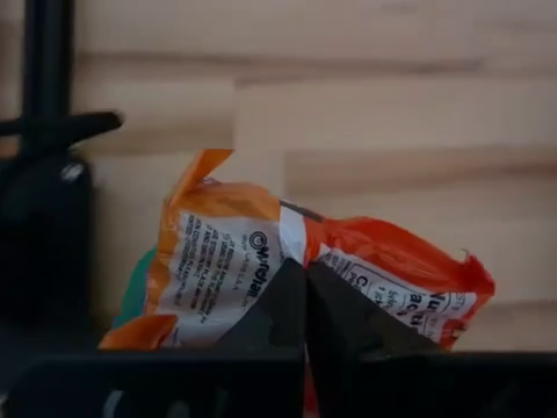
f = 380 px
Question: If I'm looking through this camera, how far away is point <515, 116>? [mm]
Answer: 219

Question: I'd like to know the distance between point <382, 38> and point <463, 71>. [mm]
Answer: 51

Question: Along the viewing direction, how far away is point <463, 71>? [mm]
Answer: 221

